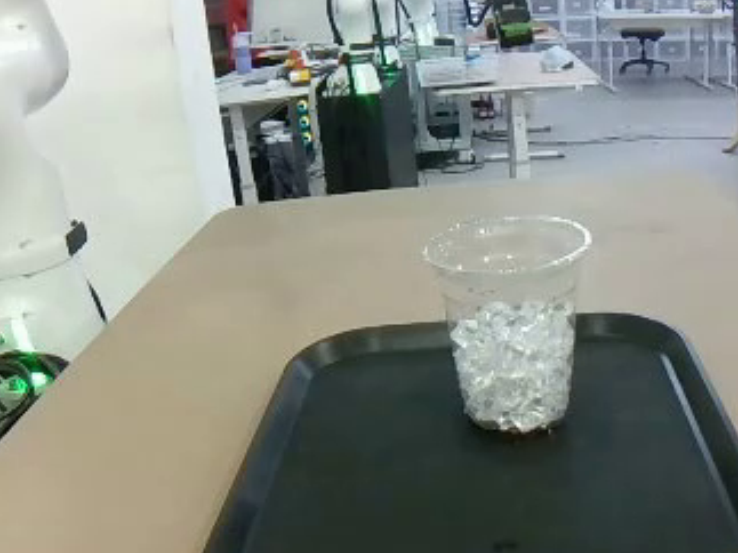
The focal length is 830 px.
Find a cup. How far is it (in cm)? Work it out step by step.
Location: (506, 323)
Opposite edges: (508, 218), (508, 430)
Apparent size = 430 − 218 = 212 px
True size ≈ 11.5 cm
Distance = focal length × true size / apparent size = 830 × 11.5 / 212 = 45.0 cm
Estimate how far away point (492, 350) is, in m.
0.421
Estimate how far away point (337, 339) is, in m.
0.556
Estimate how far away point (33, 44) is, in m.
0.767
